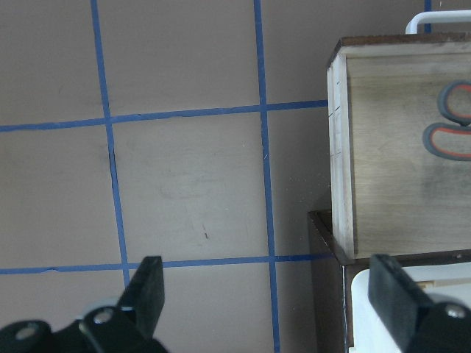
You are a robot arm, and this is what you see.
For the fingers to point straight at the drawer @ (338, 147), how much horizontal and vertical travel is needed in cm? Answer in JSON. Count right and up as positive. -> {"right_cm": 8.8, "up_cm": 2.5}
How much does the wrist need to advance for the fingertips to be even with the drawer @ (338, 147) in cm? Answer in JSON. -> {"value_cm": 22.2}
